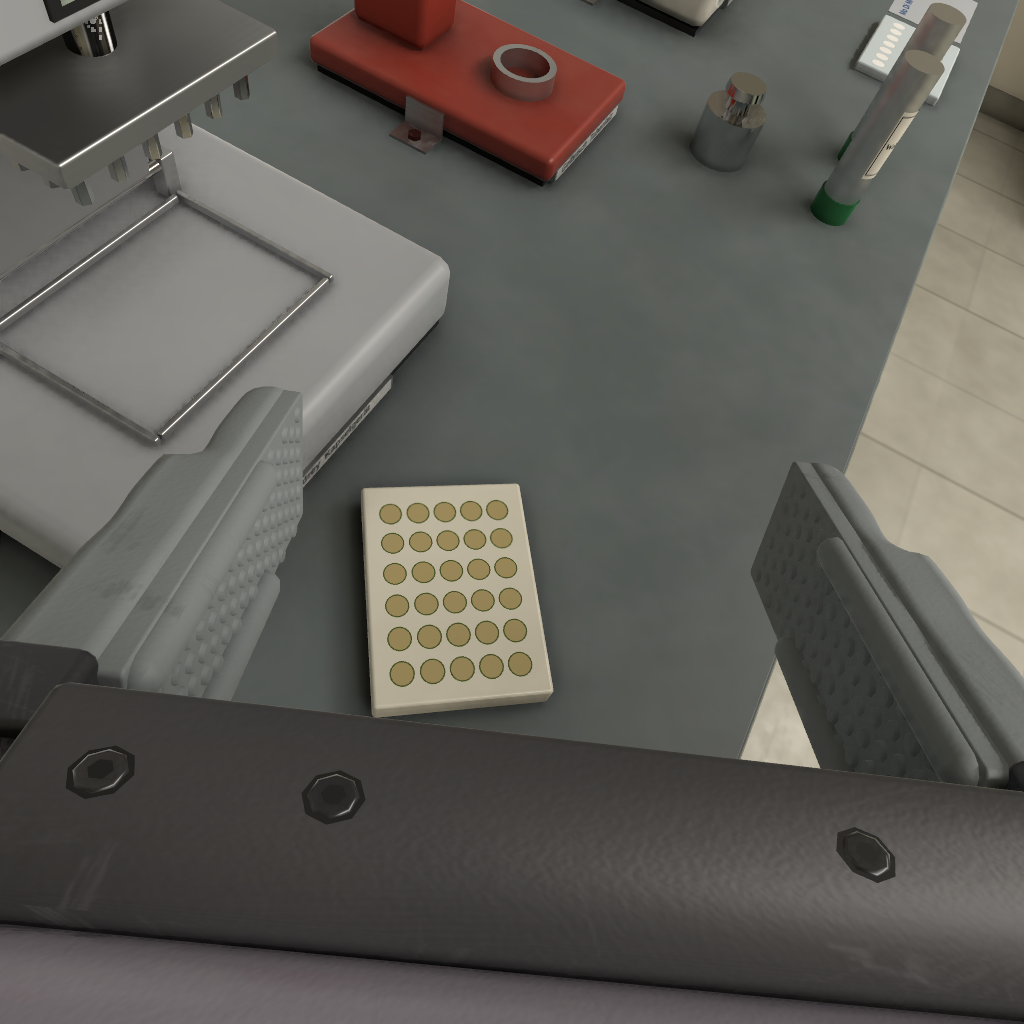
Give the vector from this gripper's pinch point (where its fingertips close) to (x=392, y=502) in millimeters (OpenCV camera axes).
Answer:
(-64, 0, 218)

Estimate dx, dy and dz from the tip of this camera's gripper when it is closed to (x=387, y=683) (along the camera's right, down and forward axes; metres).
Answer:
(-0.059, 0.079, 0.173)

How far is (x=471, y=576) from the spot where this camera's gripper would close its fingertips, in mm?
210

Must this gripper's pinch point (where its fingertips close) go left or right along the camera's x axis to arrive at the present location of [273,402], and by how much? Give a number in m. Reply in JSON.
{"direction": "left", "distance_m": 0.049}

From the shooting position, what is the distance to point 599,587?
0.386m

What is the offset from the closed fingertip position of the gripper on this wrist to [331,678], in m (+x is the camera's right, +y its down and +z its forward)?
(-0.087, 0.080, 0.186)

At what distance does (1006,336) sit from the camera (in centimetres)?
197.3

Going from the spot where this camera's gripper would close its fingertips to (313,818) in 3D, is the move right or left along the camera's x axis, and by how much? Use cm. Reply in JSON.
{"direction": "left", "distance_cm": 2.1}

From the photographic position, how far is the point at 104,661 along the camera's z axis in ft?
0.265

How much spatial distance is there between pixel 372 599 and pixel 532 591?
75 millimetres

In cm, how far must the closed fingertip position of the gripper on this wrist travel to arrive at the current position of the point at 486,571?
21.1

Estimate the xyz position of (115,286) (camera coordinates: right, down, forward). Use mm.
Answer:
(-190, -108, 364)

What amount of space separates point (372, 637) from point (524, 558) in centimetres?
8.2

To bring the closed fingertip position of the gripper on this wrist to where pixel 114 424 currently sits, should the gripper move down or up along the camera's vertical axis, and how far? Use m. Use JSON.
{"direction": "up", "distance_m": 0.033}

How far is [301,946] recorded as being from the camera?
0.051 meters

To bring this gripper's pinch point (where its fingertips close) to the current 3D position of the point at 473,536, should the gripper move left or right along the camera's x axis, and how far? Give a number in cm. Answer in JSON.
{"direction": "left", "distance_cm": 2.5}

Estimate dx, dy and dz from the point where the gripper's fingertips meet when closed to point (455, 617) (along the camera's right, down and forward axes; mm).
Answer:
(-32, 53, 194)

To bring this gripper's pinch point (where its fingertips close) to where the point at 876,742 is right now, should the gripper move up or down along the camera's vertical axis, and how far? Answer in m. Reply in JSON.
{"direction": "down", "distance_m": 0.037}

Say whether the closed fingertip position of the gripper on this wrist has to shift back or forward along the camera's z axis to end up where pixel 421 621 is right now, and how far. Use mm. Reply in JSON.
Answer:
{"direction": "forward", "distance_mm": 190}

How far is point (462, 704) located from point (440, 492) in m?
0.105
